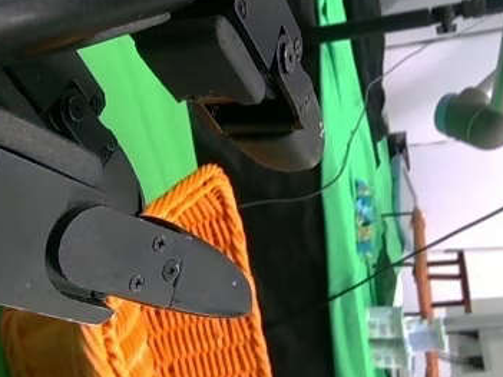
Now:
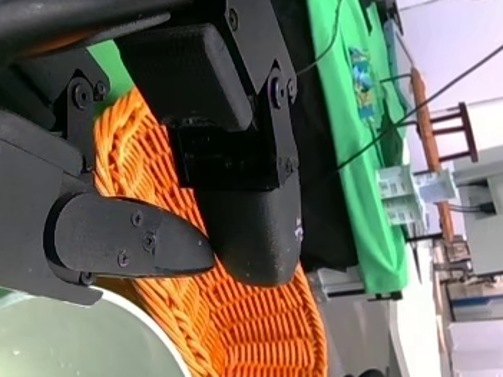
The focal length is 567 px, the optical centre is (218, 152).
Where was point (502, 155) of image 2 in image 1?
[496, 309]
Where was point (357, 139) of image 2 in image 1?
[352, 273]
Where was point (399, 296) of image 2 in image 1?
out of view
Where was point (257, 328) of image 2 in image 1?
out of view
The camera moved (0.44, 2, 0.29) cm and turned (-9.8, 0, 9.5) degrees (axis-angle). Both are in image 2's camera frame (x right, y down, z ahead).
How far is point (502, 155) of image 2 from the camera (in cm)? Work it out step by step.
Same point in image 1: (496, 309)
Lens distortion: small
With the camera's turn undone = (496, 309) rotated by (9.8, 0, -9.5) degrees = (503, 163)
Parallax in y = 163 - 155 = 8 px, too small to triangulate
Estimated depth ≈ 142.8 cm
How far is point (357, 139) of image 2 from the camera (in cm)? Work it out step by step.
Same point in image 1: (352, 273)
Lens distortion: small
With the camera's turn undone = (352, 273) rotated by (9.8, 0, -9.5) degrees = (359, 152)
Parallax in y = 152 - 139 = 13 px
Pixels from centre = 152 - 152 = 0 px
Depth = (focal length × move down - pixels from centre × move ahead) / parallax = (567 × 2 - 0 × 0.29) / 13 = (1134 - 0) / 13 = 1134 / 13 = 87.2 cm
